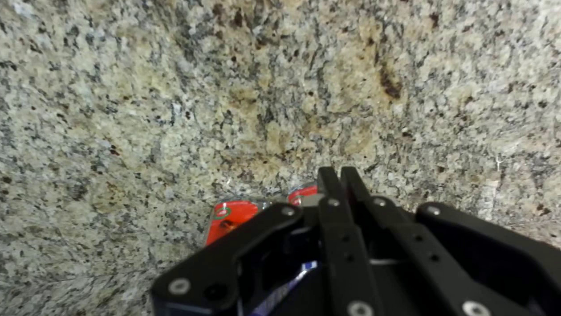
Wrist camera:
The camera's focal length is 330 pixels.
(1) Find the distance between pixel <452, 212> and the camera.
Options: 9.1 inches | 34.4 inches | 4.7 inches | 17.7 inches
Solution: 4.7 inches
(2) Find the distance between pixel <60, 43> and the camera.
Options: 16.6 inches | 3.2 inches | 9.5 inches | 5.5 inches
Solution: 9.5 inches
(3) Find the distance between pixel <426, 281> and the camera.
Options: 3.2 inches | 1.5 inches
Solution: 3.2 inches
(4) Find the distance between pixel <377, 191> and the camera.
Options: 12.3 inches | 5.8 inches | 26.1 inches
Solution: 12.3 inches
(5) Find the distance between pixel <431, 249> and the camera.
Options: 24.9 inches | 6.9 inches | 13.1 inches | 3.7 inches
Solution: 3.7 inches
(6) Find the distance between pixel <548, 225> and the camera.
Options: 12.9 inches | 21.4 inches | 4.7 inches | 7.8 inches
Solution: 12.9 inches
